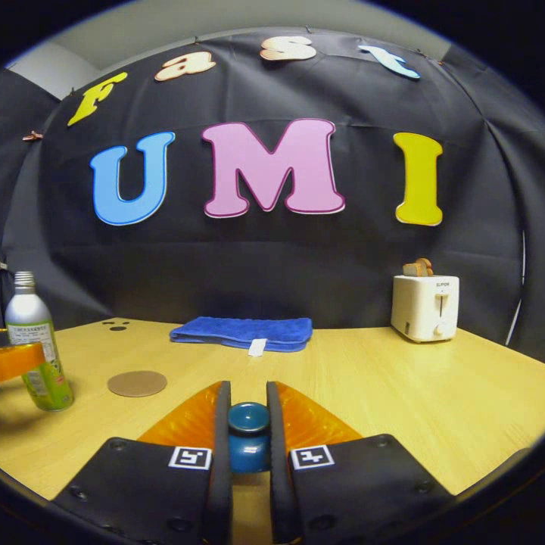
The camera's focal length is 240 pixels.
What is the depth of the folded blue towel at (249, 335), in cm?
63.0
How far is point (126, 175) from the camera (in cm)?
64.2
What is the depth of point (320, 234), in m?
0.641
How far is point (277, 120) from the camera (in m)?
0.556
